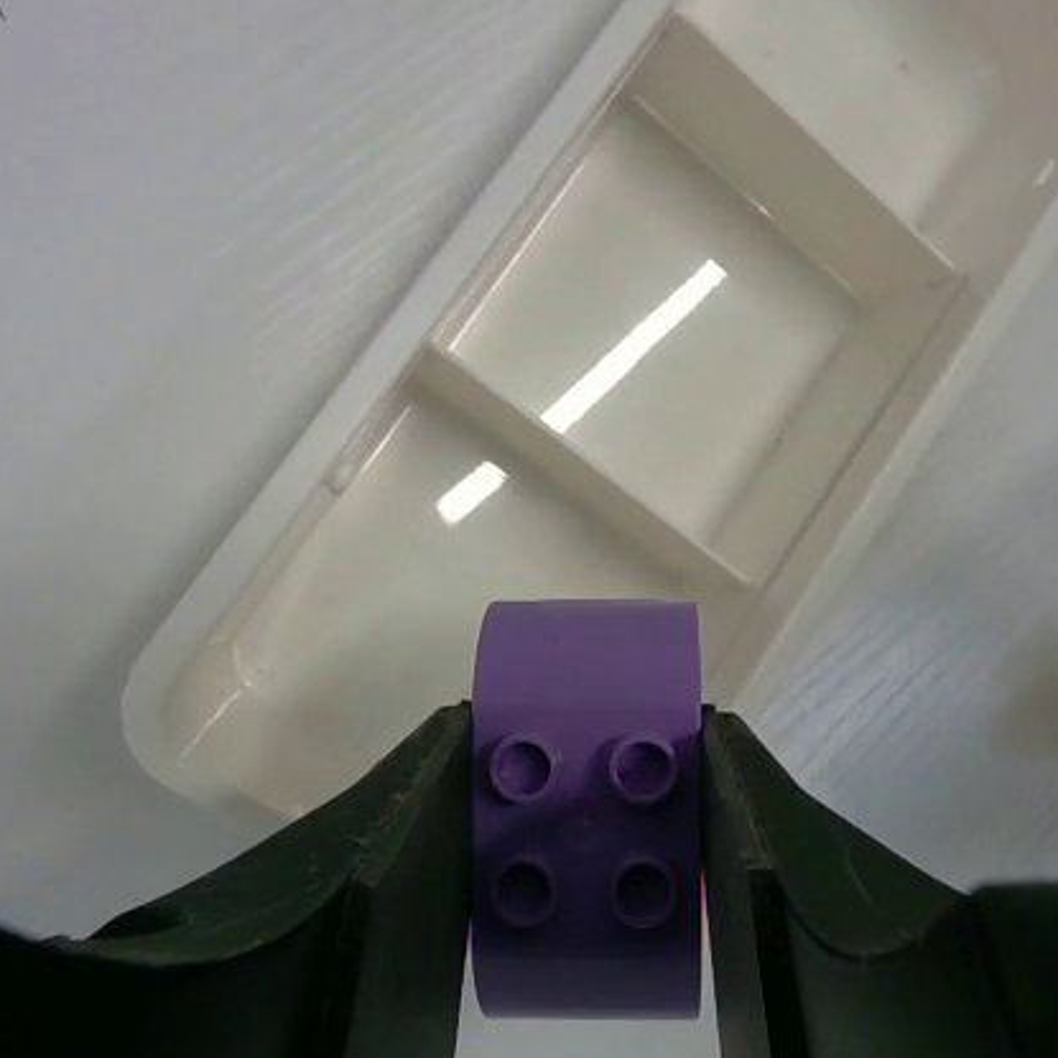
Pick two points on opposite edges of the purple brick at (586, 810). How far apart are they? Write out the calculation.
Real size ≈ 5.8 cm
Edge pixels: (586, 602), (586, 1015)
Size in pixels = 1015 - 602 = 413 px
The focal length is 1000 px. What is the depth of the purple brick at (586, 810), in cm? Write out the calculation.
Depth = focal length * real size / size in pixels = 1000 * 5.8 / 413 = 14.0 cm
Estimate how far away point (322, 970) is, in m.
0.079
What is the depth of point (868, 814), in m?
0.273
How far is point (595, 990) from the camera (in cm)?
13.9
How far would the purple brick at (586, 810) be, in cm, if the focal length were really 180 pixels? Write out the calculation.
Depth = focal length * real size / size in pixels = 180 * 5.8 / 413 = 2.5 cm
